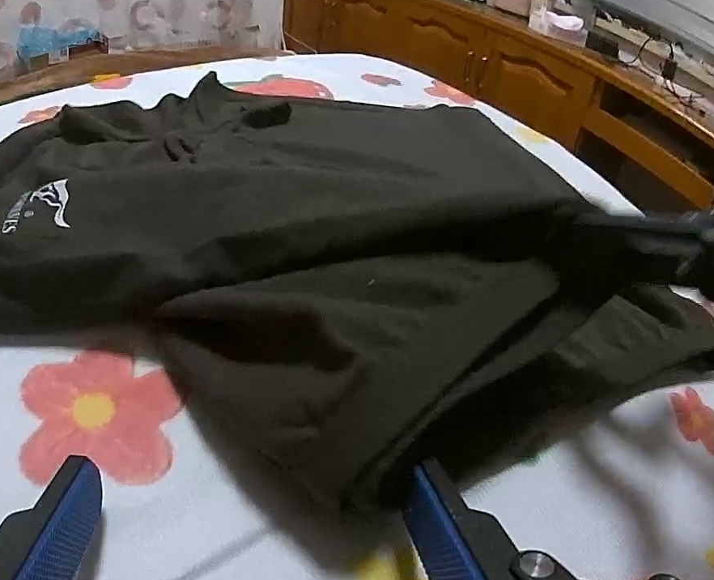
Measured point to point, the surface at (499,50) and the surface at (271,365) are 57.2 inches apart.
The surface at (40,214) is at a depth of 6.3 inches.
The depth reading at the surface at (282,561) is 4.3 inches.
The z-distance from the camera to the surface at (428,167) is 10.4 inches.
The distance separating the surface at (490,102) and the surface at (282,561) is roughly 59.0 inches.
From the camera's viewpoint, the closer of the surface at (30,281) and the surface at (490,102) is the surface at (30,281).
